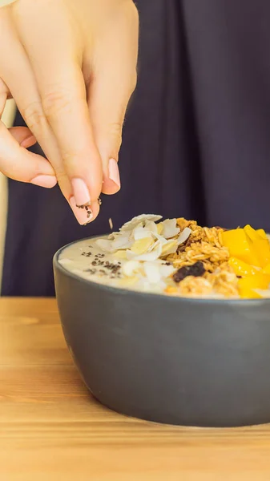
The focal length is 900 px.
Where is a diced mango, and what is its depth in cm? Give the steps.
Location: (240, 246)
Edge pixels: (226, 231), (259, 265)
Apparent size = √((259 − 226)² + (265 − 231)²) = 47 px
Real size ≈ 2.4 cm
Distance = focal length × real size / apparent size = 900 × 2.4 / 47 = 46.0 cm
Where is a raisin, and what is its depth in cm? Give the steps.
Location: (189, 272)
Edge pixels: (173, 277), (203, 266)
Apparent size = √((203 − 173)² + (277 − 266)²) = 32 px
Real size ≈ 1.5 cm
Distance = focal length × real size / apparent size = 900 × 1.5 / 32 = 42.2 cm
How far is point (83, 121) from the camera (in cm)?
45.4
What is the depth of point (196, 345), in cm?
39.0
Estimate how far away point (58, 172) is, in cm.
47.8
